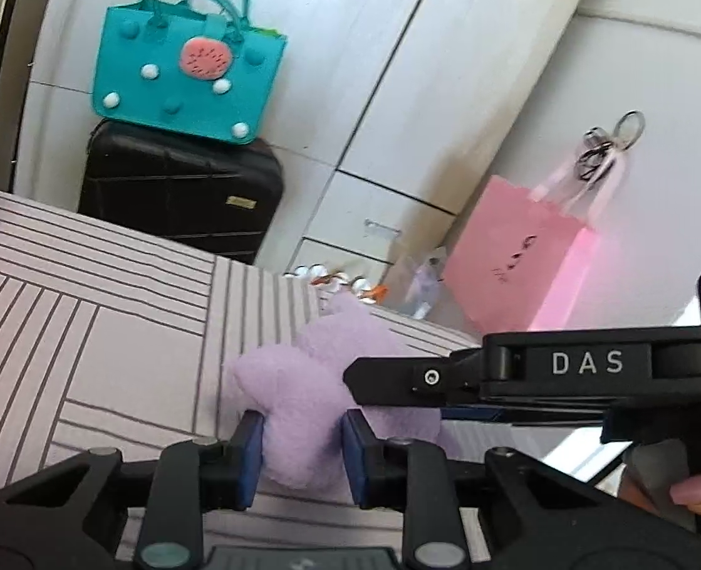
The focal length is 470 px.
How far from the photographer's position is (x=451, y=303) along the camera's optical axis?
1.062 m

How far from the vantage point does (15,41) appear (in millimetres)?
724

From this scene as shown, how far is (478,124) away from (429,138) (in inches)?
5.07

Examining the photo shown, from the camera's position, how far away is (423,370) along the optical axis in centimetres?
16.1

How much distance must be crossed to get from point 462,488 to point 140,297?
0.189 m

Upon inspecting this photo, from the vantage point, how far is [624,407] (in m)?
0.126

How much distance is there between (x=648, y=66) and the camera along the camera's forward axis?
70.4 cm

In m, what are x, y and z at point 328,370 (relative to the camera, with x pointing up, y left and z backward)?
(-0.030, 0.007, -0.162)

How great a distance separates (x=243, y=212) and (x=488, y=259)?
47.3 centimetres

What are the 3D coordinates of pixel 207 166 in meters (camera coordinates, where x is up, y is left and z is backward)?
(0.201, 0.234, -0.739)

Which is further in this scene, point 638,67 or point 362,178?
point 362,178

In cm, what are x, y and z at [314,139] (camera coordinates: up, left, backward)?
(31.8, 7.3, -98.6)

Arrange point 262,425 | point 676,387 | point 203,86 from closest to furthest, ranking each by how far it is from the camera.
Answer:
point 676,387 < point 262,425 < point 203,86

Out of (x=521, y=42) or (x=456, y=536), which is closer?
(x=456, y=536)

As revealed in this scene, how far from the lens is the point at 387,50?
893 millimetres

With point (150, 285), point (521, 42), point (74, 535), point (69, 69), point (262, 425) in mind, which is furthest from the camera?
point (521, 42)

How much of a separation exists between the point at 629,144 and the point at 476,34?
1.339ft

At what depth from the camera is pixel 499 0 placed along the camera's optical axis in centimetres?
85.9

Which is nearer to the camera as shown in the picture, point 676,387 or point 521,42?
point 676,387

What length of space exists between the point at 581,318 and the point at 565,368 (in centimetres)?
69.5

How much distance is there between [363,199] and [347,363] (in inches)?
37.79

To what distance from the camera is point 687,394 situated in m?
0.100

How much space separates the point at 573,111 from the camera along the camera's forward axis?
89.7 cm
